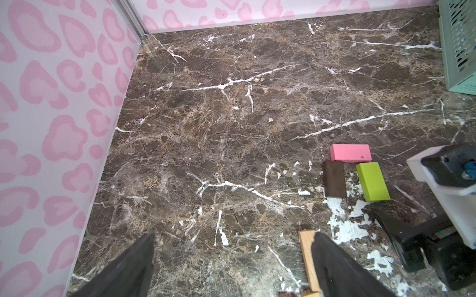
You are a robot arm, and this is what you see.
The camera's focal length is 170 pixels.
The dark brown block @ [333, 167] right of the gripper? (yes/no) yes
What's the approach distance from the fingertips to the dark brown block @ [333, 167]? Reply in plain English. 186 mm along the approach axis.
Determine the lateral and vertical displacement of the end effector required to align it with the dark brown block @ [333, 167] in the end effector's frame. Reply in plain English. To center the dark brown block @ [333, 167] on the tool axis, the gripper moves 178 mm right and 74 mm down.
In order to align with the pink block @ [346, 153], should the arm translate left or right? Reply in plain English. Right, no doubt.
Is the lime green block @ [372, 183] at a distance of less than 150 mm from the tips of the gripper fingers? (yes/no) no
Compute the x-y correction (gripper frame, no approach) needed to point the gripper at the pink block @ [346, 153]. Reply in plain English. To center the pink block @ [346, 153] on the tool axis, the gripper moves 205 mm right and 56 mm down.
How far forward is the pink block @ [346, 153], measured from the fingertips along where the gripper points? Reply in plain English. 202 mm.
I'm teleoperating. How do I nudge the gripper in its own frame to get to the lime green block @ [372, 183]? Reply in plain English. It's 235 mm right, 87 mm down and 162 mm forward.
